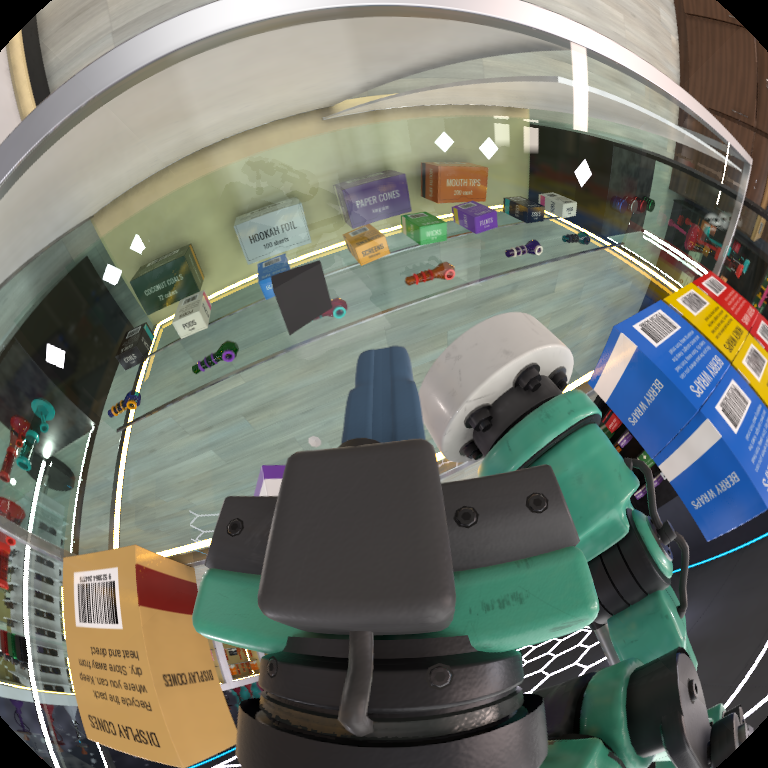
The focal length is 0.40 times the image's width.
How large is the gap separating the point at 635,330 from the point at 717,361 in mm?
155

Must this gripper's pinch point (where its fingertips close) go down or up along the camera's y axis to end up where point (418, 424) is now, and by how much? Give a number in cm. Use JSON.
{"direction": "down", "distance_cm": 1.9}

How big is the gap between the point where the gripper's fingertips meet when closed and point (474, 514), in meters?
0.084

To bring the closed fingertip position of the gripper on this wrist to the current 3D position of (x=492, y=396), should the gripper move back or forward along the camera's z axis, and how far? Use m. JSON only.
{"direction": "forward", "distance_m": 0.084}

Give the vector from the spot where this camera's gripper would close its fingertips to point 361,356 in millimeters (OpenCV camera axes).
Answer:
(-9, -3, -9)

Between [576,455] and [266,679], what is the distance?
0.196 meters

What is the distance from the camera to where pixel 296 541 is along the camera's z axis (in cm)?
3.6

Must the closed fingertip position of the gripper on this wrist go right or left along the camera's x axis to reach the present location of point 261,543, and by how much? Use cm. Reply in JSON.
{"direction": "left", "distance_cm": 2.6}

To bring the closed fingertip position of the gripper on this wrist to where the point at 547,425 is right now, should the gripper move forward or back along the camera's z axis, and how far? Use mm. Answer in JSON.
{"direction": "forward", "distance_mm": 47}

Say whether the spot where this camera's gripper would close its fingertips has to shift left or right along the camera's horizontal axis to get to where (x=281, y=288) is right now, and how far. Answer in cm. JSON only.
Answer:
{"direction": "left", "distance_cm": 4.9}

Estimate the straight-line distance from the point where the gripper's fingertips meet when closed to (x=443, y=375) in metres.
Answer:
0.104

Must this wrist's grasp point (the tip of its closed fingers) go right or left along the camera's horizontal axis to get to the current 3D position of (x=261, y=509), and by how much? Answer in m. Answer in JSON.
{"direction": "left", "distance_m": 0.028}

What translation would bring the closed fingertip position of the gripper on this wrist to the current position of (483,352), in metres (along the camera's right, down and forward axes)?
(0.069, -0.014, 0.078)

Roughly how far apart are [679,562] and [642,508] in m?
1.365

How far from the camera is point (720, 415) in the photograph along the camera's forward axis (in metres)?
0.202

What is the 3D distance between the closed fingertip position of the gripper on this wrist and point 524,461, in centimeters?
11.7

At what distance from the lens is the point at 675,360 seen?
0.869 ft

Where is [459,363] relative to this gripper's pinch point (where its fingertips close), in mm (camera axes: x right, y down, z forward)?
(53, -7, 86)

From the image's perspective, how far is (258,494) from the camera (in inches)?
9.85

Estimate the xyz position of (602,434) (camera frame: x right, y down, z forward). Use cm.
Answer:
(15.5, 3.6, 17.7)
